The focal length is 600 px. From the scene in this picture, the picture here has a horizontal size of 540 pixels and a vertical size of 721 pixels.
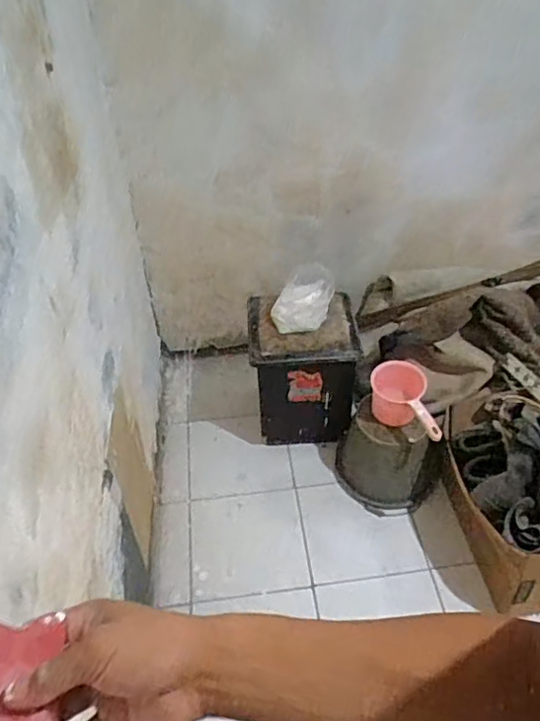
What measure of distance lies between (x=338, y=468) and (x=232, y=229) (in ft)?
2.514

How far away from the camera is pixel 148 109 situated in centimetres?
154.9

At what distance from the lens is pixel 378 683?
0.364m

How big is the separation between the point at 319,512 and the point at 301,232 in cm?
86.2

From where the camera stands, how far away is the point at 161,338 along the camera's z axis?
1914 mm

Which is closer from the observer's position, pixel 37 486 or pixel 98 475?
pixel 37 486

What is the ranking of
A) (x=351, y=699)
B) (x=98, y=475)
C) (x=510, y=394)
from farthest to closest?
(x=510, y=394) → (x=98, y=475) → (x=351, y=699)

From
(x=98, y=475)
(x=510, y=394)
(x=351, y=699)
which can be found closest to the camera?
(x=351, y=699)

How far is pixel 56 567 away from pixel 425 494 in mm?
1016

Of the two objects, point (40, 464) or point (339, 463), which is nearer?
point (40, 464)

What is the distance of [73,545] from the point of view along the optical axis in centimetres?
87.6

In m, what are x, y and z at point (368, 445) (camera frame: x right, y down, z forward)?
(0.262, 0.226, 1.567)

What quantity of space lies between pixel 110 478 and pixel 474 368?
1.039m

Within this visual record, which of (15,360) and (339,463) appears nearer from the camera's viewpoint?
(15,360)

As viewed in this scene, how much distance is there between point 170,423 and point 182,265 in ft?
1.571

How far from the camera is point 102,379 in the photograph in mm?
1149

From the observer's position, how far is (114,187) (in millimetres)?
1588

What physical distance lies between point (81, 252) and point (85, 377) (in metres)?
0.226

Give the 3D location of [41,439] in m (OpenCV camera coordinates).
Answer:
(-0.309, 0.107, 0.819)

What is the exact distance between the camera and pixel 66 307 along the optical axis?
96.8 cm

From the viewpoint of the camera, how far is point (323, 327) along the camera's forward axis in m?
1.544

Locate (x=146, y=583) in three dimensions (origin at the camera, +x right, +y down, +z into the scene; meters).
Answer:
(-0.289, 0.522, 1.402)

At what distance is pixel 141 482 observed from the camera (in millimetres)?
1538
